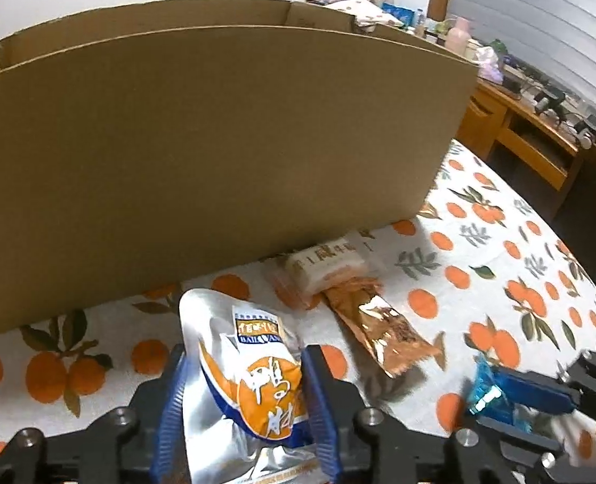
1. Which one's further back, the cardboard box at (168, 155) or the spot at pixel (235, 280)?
spot at pixel (235, 280)
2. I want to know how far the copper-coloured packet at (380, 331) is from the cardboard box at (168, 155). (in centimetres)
11.3
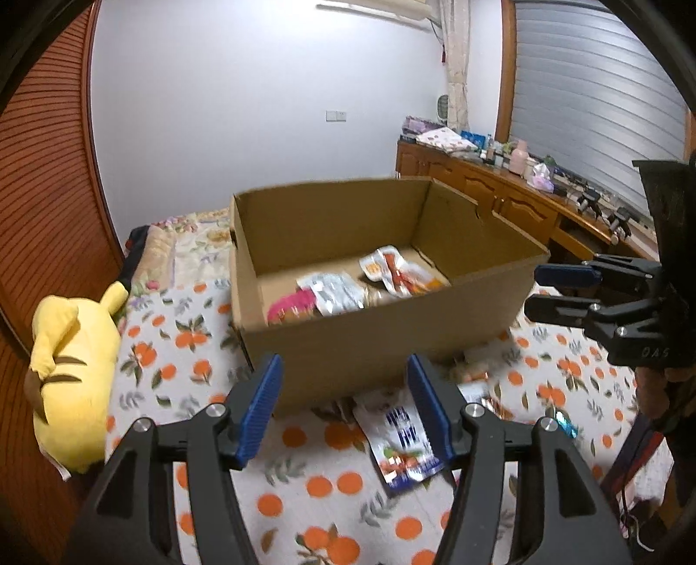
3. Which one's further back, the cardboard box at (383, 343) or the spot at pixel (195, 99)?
spot at pixel (195, 99)
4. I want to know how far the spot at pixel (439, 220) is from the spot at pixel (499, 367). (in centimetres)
23.3
